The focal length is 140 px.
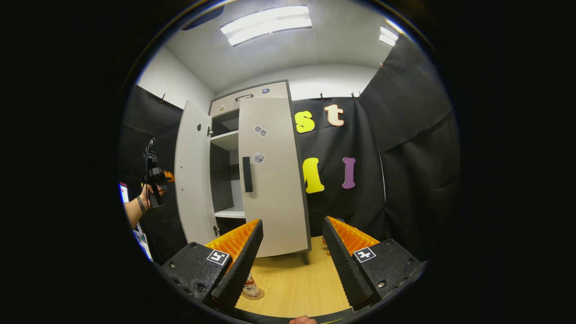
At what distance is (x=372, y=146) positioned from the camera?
1.088m

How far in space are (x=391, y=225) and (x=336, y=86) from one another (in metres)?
1.822

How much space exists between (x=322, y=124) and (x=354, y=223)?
1.066 meters

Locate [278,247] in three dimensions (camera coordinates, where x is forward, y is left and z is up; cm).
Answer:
(46.9, 4.1, -34.4)

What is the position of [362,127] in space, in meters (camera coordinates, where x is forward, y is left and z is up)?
(1.114, -0.726, 0.503)

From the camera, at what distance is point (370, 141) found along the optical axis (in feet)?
3.591

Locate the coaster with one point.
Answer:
(254, 295)

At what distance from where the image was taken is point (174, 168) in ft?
1.233

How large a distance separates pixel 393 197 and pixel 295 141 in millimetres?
1072

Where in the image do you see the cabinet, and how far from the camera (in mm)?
[243, 171], 468 mm

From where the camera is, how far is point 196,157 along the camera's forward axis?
517 millimetres

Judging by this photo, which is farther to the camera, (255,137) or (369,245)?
(255,137)

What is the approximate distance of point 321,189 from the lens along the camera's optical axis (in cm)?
107.3

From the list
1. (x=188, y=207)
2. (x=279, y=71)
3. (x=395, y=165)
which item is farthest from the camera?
(x=279, y=71)

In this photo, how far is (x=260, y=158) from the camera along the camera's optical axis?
492mm

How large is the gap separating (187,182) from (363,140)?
4.492 ft

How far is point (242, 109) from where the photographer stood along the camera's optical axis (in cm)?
49.8

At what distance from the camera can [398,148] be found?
802 mm

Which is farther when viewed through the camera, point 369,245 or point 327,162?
point 327,162

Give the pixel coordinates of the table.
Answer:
(297, 288)
